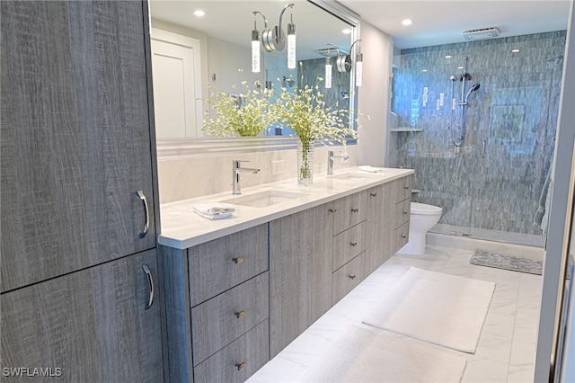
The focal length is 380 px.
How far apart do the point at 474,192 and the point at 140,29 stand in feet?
14.6

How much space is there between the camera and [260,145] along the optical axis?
96.0 inches

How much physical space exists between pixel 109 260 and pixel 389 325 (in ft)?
6.54

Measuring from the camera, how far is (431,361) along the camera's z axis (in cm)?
215

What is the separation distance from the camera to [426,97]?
4695 millimetres

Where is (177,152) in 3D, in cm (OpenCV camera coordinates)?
(-54, -19, 187)

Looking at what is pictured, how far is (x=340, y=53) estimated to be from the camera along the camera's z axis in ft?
10.7

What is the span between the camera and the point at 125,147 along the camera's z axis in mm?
1146

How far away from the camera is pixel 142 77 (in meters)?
1.18

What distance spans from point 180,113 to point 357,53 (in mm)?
2114

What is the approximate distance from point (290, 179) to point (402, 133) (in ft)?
8.84

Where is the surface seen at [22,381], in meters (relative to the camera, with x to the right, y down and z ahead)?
(-0.65, 0.46, 0.93)

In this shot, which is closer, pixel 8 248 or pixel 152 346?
pixel 8 248

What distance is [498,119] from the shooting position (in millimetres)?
4418

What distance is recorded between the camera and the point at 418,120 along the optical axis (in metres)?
4.79

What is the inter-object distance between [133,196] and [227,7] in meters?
1.44

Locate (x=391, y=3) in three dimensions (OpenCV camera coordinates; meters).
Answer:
(0.83, -1.51, 3.04)

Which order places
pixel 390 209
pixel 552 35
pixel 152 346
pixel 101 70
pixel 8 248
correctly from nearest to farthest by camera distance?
pixel 8 248, pixel 101 70, pixel 152 346, pixel 390 209, pixel 552 35

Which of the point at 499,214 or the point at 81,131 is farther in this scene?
the point at 499,214

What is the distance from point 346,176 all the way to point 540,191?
8.86ft

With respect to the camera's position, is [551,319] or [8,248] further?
[551,319]

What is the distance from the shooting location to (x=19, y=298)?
924 mm

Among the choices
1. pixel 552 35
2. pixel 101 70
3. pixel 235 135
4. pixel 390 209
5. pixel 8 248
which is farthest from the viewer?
pixel 552 35
